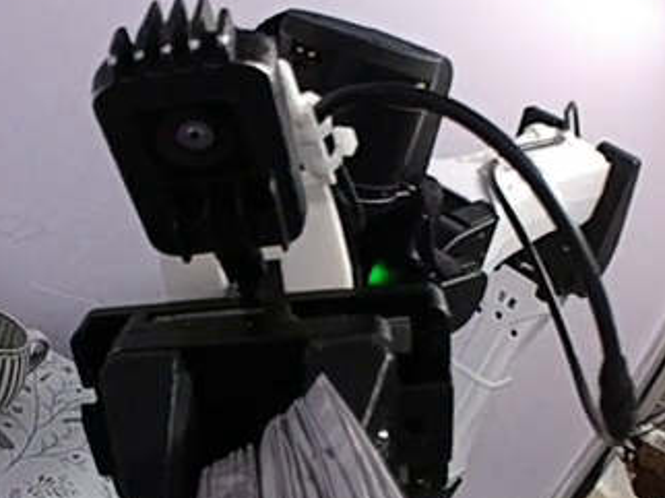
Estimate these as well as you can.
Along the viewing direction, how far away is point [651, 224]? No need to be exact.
0.77 m.
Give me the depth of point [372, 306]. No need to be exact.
0.18 m.
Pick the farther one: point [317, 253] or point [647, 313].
Point [647, 313].
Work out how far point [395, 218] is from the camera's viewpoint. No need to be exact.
0.27 m.
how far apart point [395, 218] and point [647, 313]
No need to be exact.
0.63 m.
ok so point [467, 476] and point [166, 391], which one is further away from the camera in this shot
Point [467, 476].
